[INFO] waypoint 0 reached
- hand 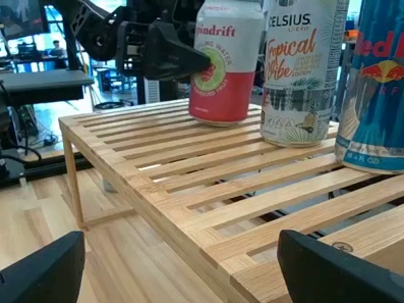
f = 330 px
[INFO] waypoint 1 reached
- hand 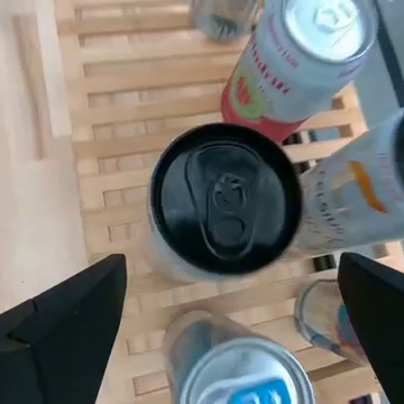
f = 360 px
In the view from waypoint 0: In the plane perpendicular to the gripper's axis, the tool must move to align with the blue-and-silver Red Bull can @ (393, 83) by 135 mm to the right and 45 mm up.
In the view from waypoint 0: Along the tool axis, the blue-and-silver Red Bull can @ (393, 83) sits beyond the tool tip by 110 mm.
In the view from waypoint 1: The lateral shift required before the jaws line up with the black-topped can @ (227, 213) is 2 mm to the left.
